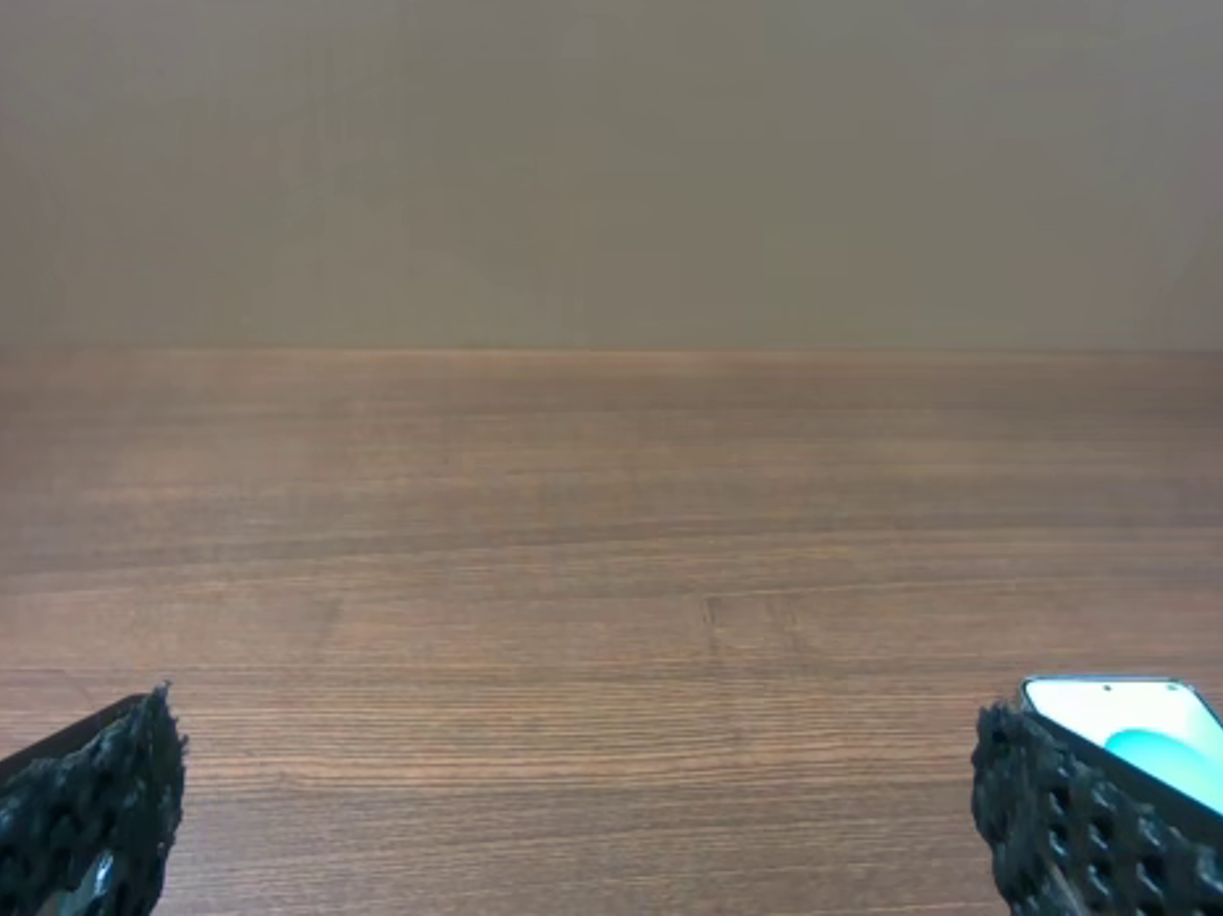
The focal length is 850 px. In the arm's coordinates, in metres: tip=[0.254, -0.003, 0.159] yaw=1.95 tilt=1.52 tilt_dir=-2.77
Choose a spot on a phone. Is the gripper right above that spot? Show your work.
Phone: pixel (1174, 746)
Going straight down, the gripper lands: below the picture
Offset right in the picture ≈ 0.214 m
Offset up in the picture ≈ 0.147 m
Picture right, in the arm's axes = (cos(yaw), sin(yaw)) = (cos(1.95), sin(1.95)) = (-0.370, 0.929)
Picture up, in the arm's axes = (-sin(yaw), cos(yaw)) = (-0.929, -0.370)
Move = offset right · picture right + offset up · picture up = 0.214 · (-0.370, 0.929) + 0.147 · (-0.929, -0.370) = (-0.216, 0.144) m
Target = tip + move = (0.254, -0.003) + (-0.216, 0.144) = (0.038, 0.141) m
Distance to move = √((-0.216)² + 0.144²) = 0.260 m
Lined up (within 0.02 m)? 0.260 ≥ 0.02, so no
